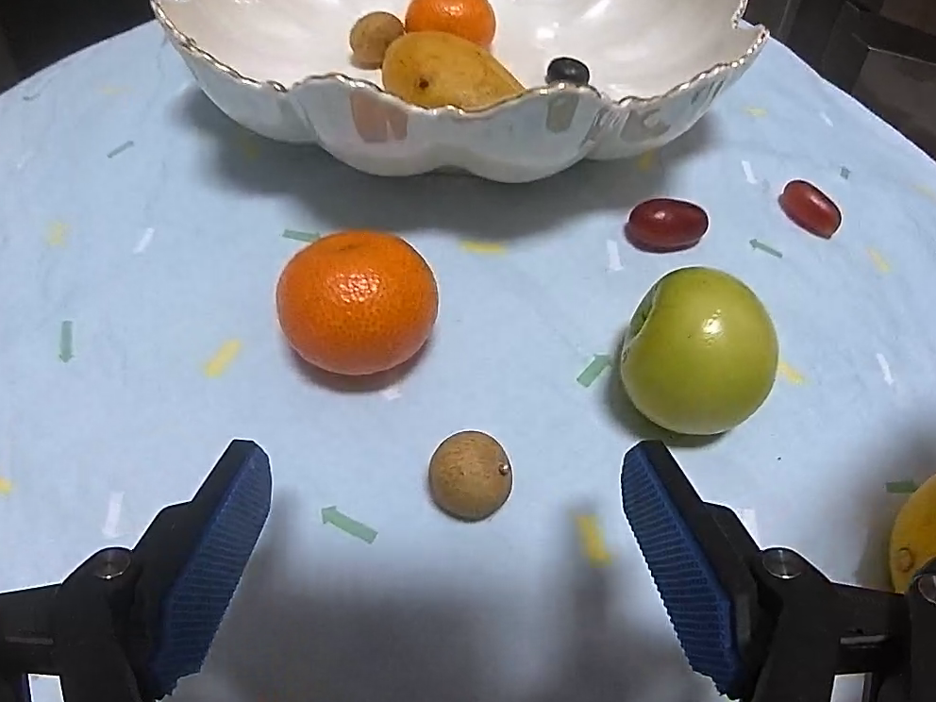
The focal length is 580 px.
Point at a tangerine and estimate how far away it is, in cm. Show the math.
Position in the image: (357, 299)
Opposite edges: (276, 302), (437, 302)
Apparent size = 437 - 276 = 161 px
True size ~ 4.6 cm
Depth = focal length * true size / apparent size = 580 * 4.6 / 161 = 16.6 cm
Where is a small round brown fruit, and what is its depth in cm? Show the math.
Position in the image: (466, 470)
Opposite edges: (470, 431), (470, 520)
Apparent size = 520 - 431 = 89 px
True size ~ 2.3 cm
Depth = focal length * true size / apparent size = 580 * 2.3 / 89 = 15.0 cm
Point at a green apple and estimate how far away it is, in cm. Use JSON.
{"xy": [702, 342], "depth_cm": 13.9}
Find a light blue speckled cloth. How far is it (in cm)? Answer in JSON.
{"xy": [435, 700], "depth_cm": 11.8}
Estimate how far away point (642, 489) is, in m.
0.106
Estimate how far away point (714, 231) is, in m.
0.221
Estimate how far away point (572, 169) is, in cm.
24.1
